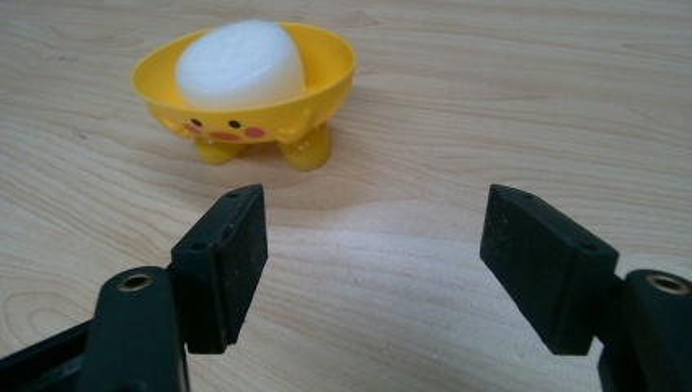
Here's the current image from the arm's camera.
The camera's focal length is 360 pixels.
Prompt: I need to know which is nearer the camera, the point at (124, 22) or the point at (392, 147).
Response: the point at (392, 147)

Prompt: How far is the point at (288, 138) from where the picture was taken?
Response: 17.9 centimetres

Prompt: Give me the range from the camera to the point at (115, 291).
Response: 6.4 centimetres

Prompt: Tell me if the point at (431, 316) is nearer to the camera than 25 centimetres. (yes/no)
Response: yes

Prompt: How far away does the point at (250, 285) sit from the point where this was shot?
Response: 8.8 centimetres

